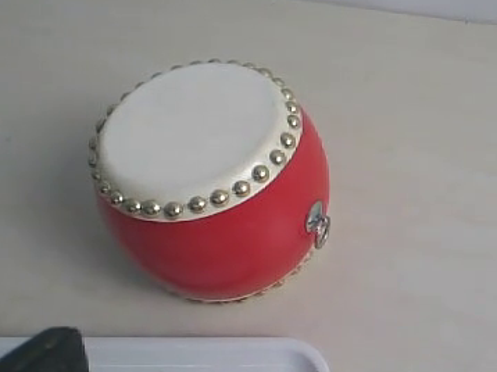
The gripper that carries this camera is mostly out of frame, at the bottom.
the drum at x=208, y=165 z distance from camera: 368 millimeters
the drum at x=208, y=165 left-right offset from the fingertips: left 75 millimeters
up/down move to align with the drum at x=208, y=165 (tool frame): down 50 millimeters
